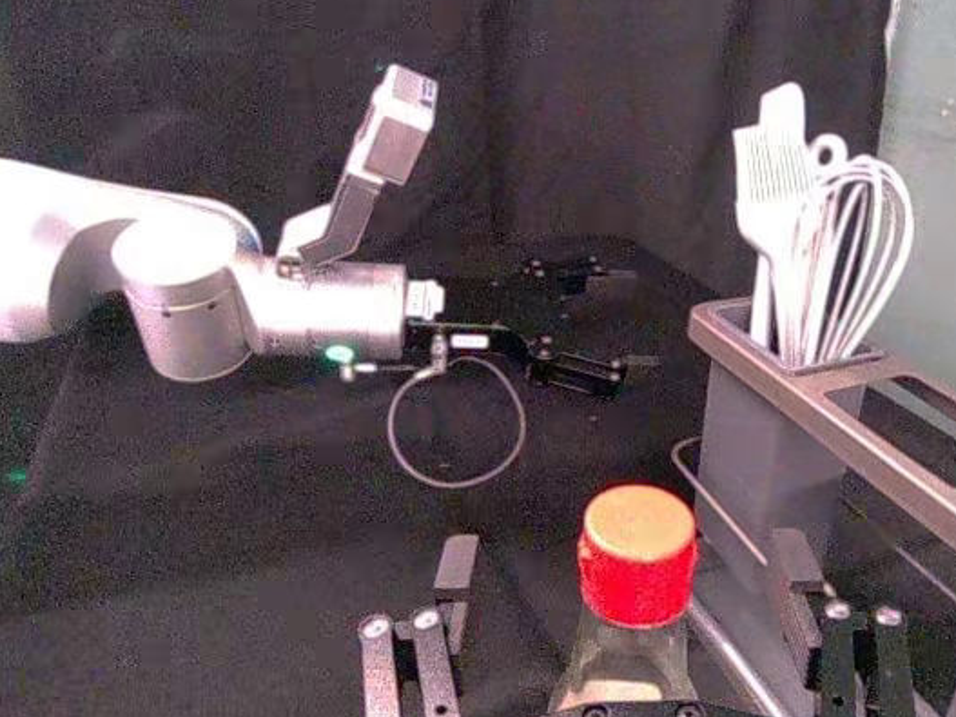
how wide would u say the red cap is
[cm] Say it as you would aloud.
Three centimetres
